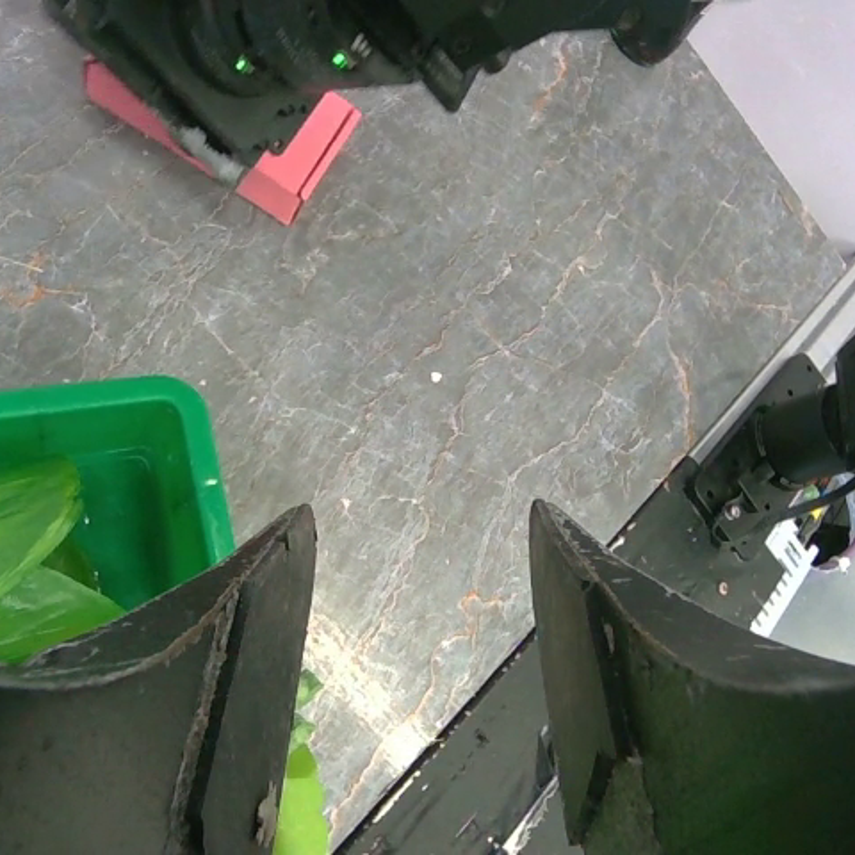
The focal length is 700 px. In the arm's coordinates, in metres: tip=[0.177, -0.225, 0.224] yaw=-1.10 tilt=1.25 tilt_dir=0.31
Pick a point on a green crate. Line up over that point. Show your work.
Green crate: at (155, 526)
Spot straight below the gripper: (234, 612)
Gap right in the picture ~ -0.040 m
Gap up in the picture ~ 0.037 m
Picture right, in the arm's axes = (cos(yaw), sin(yaw)) = (cos(-1.10), sin(-1.10)) = (0.454, -0.891)
Picture up, in the arm's axes = (-sin(yaw), cos(yaw)) = (0.891, 0.454)
Move = gap right * picture right + gap up * picture up = -0.040 * (0.454, -0.891) + 0.037 * (0.891, 0.454) = (0.015, 0.052) m
Target = tip + move = (0.177, -0.225) + (0.015, 0.052) = (0.192, -0.173) m
Length of the move = sqrt(0.015**2 + 0.052**2) = 0.054 m
Lined up already (within 0.02 m)? 0.054 >= 0.02, so no
